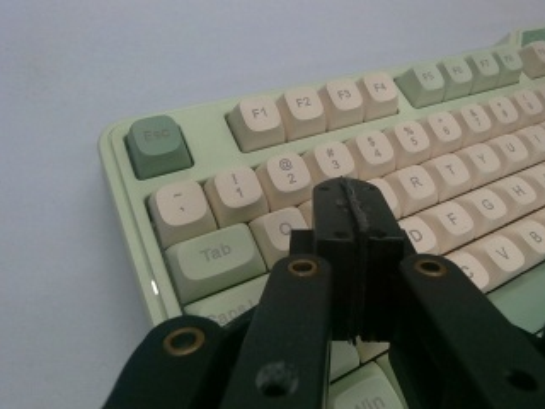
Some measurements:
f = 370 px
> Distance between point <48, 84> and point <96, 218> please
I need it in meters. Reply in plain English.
Estimated: 0.083 m.
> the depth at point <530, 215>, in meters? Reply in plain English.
About 0.143 m from the camera.
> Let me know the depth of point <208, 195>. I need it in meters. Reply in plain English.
Roughly 0.127 m from the viewpoint.
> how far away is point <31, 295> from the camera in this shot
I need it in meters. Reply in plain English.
The camera is 0.135 m from point <31, 295>.
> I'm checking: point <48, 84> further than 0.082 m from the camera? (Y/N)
Y
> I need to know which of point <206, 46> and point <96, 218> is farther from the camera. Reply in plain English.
I think point <206, 46>.
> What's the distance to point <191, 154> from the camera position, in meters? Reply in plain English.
Close to 0.138 m.
